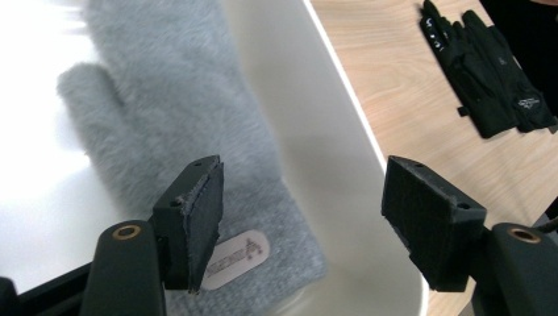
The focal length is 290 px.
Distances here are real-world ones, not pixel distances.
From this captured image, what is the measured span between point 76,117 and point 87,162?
4.2cm

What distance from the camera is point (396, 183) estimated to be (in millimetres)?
95

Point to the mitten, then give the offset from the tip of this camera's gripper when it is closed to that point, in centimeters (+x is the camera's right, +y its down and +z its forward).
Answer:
(171, 111), offset (-6.5, -3.2, 3.4)

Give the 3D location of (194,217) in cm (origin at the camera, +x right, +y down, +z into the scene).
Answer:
(-2.2, 1.5, 7.3)

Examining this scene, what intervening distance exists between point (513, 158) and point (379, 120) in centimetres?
24.2

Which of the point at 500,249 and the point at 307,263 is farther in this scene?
the point at 307,263

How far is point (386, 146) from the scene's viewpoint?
0.298 m

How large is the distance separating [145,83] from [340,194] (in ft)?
0.422

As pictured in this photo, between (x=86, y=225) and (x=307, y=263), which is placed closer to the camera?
(x=307, y=263)

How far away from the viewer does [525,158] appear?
0.411 m

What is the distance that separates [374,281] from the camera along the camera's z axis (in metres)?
0.165

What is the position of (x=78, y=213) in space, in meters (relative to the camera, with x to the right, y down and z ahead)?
(-0.120, 0.033, 0.170)

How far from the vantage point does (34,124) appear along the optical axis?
0.173 meters

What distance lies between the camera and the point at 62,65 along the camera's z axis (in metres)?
0.190

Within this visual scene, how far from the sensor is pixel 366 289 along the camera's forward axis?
0.168m

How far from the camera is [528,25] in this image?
0.519 m

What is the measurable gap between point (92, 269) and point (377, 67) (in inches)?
13.46

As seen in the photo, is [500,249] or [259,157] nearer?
[500,249]
